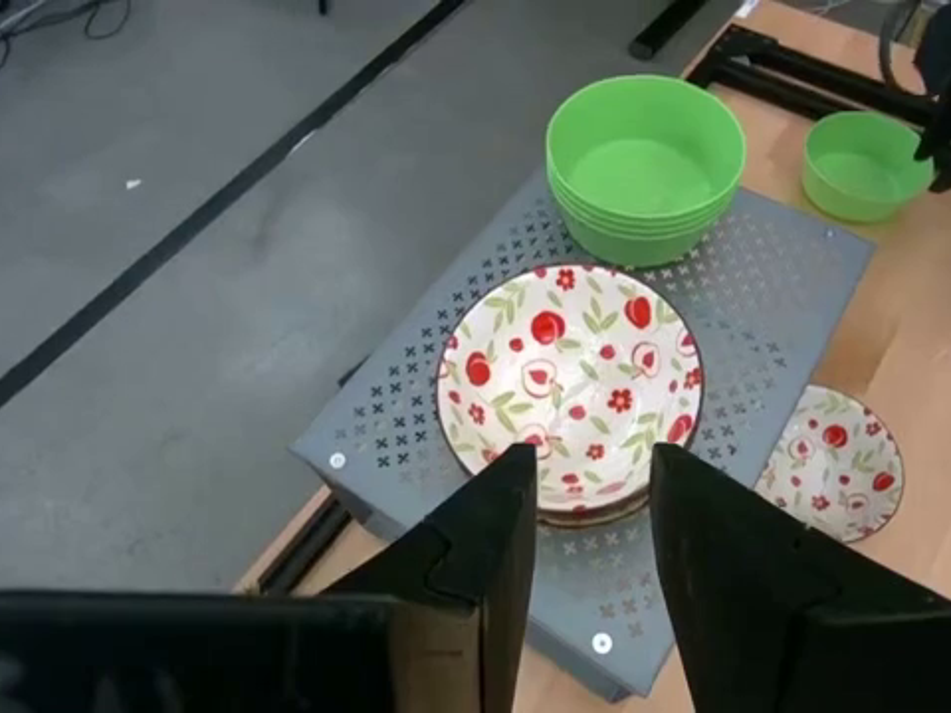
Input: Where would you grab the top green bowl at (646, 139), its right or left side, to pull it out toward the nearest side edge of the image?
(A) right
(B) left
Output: A
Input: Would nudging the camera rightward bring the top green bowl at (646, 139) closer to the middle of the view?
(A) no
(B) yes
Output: B
